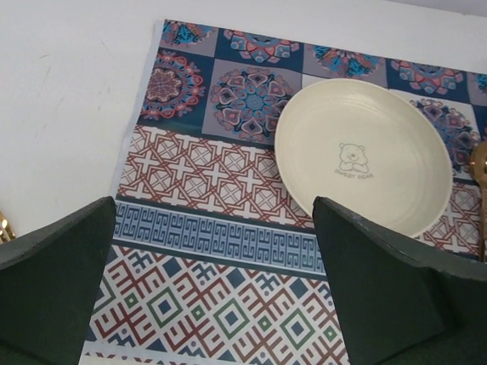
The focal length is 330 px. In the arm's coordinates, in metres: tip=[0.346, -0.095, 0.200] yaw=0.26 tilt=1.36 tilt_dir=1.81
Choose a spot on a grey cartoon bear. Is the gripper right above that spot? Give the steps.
Grey cartoon bear: pixel (353, 160)
Going straight down, the gripper lands at: (200, 273)
Error right in the image ≈ 0.173 m
Error up in the image ≈ 0.126 m
Image right, in the arm's axes = (cos(yaw), sin(yaw)) = (cos(0.26), sin(0.26)) = (0.966, 0.257)
Image up, in the arm's axes = (-sin(yaw), cos(yaw)) = (-0.257, 0.966)
Move = error right × image right + error up × image up = 0.173 × (0.966, 0.257) + 0.126 × (-0.257, 0.966) = (0.135, 0.166) m
Target = tip + move = (0.346, -0.095) + (0.135, 0.166) = (0.481, 0.071) m
Length of the move = √(0.135² + 0.166²) = 0.214 m
Lined up (within 0.02 m)? 0.214 ≥ 0.02, so no
